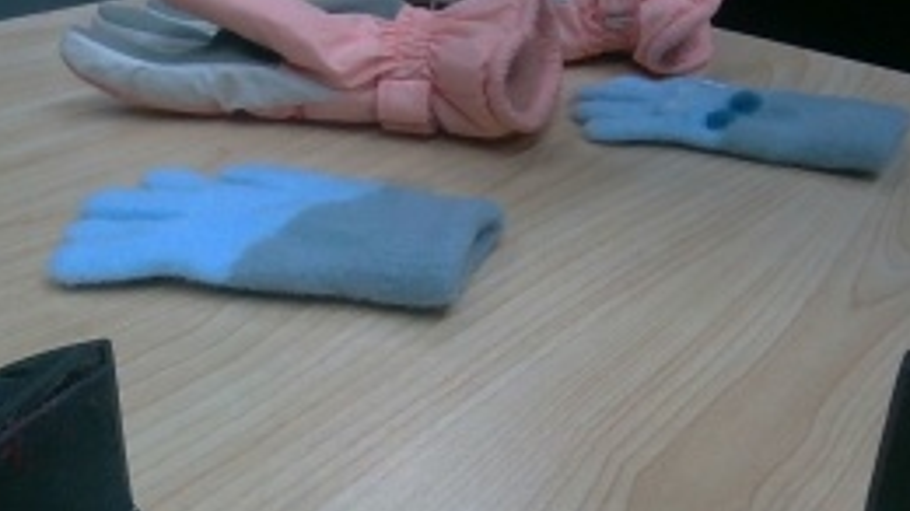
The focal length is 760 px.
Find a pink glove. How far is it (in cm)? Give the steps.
Pixel: (418, 71)
Edge pixels: (97, 24), (558, 61)
Size in pixels = √((558 − 97)² + (61 − 24)²) = 462 px
True size ≈ 19.8 cm
Depth = focal length × true size ÷ size in pixels = 760 × 19.8 ÷ 462 = 32.6 cm
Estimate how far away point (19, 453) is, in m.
0.069
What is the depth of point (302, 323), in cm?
21.5
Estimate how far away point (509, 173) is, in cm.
29.5
